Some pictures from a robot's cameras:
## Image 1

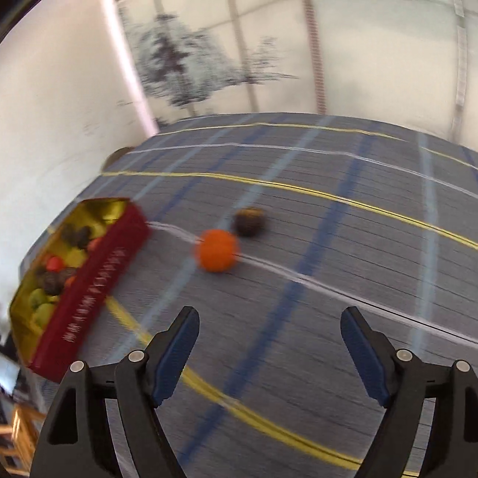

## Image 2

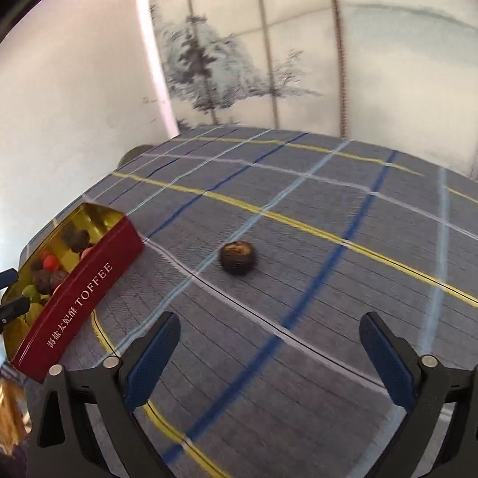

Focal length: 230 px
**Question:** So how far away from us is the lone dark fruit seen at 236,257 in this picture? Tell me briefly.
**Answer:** About 19.4 cm from the camera.

